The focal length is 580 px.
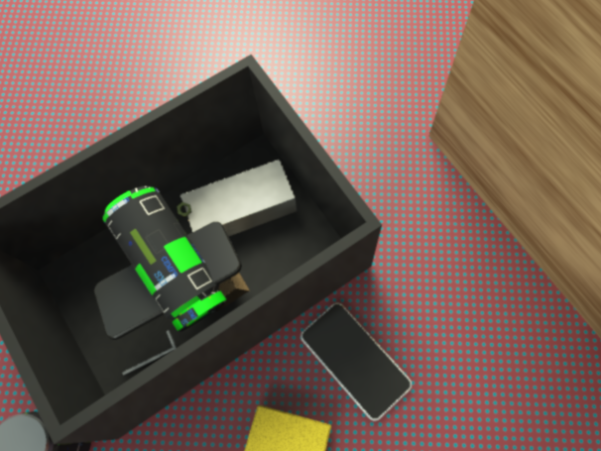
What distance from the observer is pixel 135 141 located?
67.2cm

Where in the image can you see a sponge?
[288, 441]

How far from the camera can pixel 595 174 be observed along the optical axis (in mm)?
544

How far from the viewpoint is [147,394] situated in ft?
1.999

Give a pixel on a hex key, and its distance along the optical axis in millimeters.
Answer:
(156, 357), 733 millimeters

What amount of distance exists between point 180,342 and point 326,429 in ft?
0.707

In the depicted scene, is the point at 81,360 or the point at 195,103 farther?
the point at 81,360

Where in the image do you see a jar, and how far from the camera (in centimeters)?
[164,257], 60.1 centimeters

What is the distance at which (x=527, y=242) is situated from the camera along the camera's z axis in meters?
0.744

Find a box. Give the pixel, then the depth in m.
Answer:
[242, 199], 0.749 m

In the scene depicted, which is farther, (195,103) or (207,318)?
(207,318)

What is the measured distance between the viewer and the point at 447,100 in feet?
2.344

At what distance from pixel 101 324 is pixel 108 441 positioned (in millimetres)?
143

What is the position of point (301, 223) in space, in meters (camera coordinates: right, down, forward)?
(0.002, -0.003, 0.786)

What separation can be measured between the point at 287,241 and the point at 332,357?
0.166 metres

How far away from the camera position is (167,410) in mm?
719

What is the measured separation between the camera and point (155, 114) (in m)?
0.660

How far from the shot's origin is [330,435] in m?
0.699

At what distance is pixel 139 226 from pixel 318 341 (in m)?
0.269

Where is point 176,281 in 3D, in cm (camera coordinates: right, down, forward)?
(-12.7, 5.8, 59.7)
